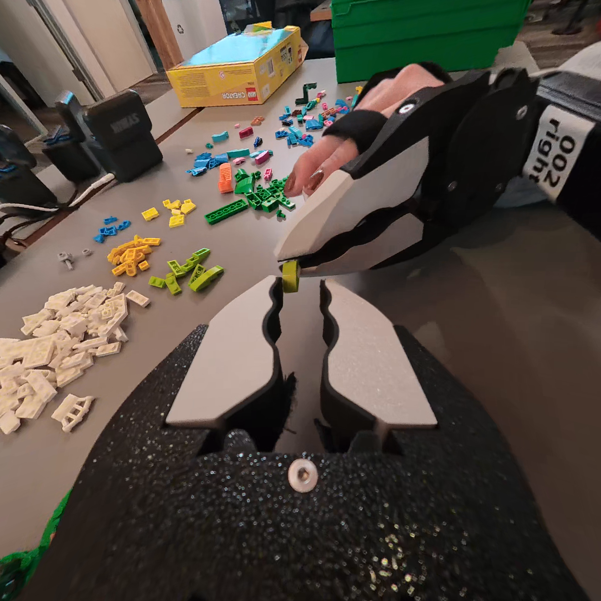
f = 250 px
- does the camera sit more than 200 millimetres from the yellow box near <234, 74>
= Yes.
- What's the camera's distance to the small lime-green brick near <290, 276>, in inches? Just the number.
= 5.2
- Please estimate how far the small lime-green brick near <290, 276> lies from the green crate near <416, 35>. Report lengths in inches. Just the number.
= 21.5
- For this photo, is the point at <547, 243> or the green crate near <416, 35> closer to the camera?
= point at <547, 243>
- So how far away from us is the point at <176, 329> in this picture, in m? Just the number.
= 0.201
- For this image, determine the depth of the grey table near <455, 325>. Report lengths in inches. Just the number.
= 6.8
